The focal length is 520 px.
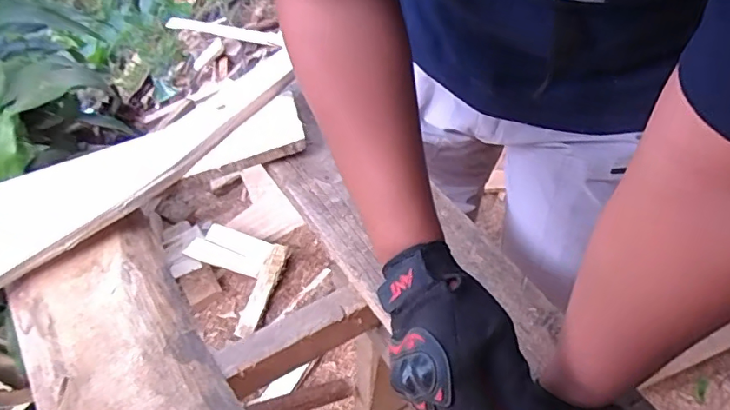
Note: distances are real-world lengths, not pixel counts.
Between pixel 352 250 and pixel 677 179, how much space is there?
1.214 ft

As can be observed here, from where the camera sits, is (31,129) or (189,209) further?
(189,209)

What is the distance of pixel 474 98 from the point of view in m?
0.57

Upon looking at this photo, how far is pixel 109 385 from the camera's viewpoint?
50.1 centimetres

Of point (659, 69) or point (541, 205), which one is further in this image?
point (541, 205)

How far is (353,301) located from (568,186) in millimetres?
263

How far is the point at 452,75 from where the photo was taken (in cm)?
57.5

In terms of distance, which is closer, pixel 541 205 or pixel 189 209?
pixel 541 205

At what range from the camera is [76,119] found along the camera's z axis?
139.4 cm

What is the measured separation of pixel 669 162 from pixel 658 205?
26 millimetres

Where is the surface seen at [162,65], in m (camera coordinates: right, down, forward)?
(-0.874, -0.603, 2.242)

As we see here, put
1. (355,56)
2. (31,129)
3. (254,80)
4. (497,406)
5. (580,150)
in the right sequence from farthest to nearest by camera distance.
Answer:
(254,80) > (31,129) > (580,150) > (355,56) > (497,406)

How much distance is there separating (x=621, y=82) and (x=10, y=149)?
97.8cm

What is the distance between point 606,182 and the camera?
0.52 metres

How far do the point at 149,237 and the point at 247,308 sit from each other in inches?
24.24

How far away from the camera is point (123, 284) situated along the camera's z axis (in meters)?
0.57

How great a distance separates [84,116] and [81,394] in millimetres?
1139

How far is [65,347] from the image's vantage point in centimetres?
52.7

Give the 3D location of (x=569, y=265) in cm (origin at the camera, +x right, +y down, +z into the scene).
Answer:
(23.3, 6.9, 59.0)

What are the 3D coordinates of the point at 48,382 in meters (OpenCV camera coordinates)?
(-0.312, 0.175, 0.511)

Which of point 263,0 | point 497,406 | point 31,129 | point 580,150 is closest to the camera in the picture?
point 497,406

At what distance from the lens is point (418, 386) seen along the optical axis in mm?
360

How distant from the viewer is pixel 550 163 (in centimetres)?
55.6
